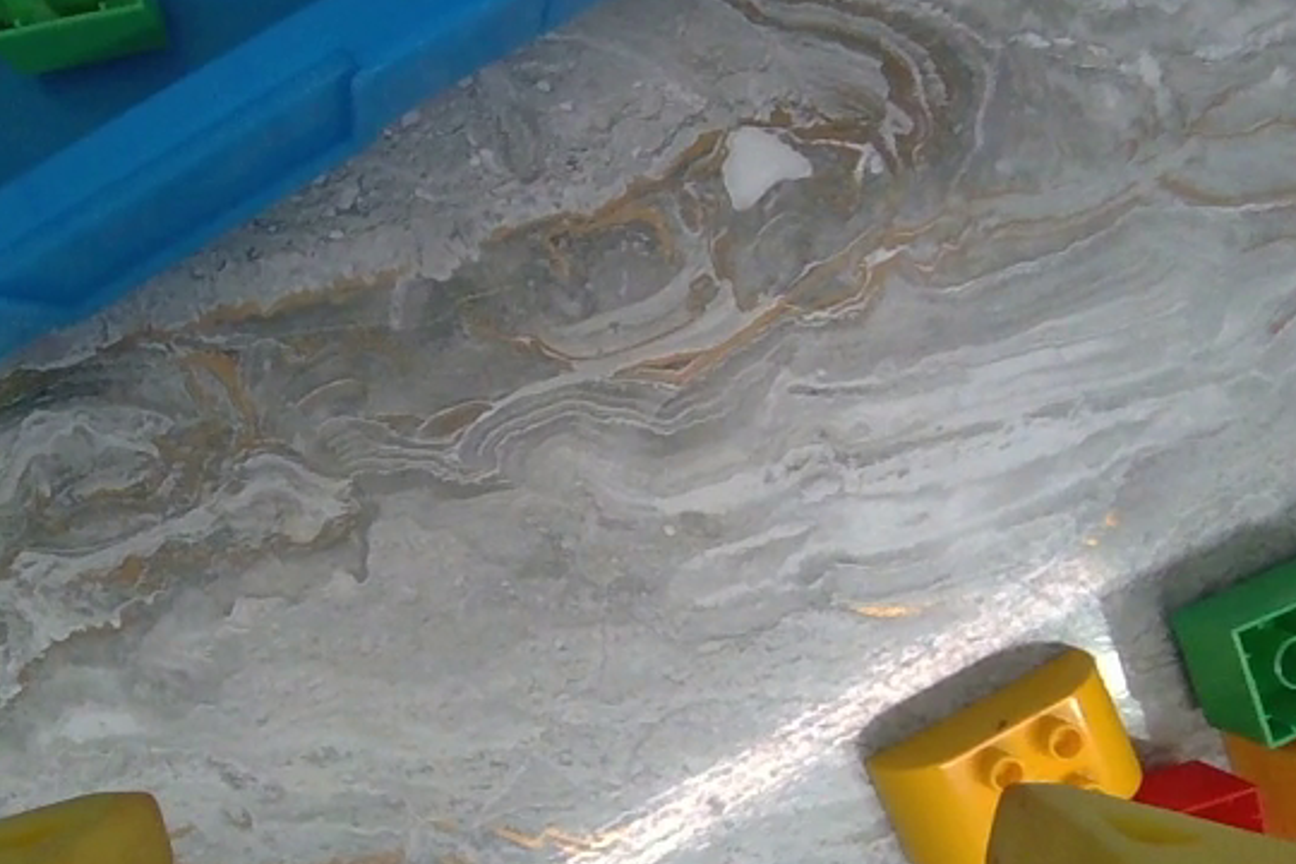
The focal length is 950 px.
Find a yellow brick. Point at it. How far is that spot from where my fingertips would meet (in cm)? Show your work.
Where the fingertips would meet: pixel (574, 842), depth ≈ 9.3 cm
Yellow brick: pixel (1002, 757), depth ≈ 21.6 cm
Forward = object depth - fingertip depth = 21.6 - 9.3 = 12.3 cm
Right of the fingertips ≈ 10.1 cm
Down from the fingertips ≈ 2.7 cm
Straight-line distance = √(forward² + right² + down²) = √(12.3² + 10.1² + 2.7²) = 16.1 cm
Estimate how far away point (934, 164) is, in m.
0.229
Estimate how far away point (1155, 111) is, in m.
0.235
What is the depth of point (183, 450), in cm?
21.2
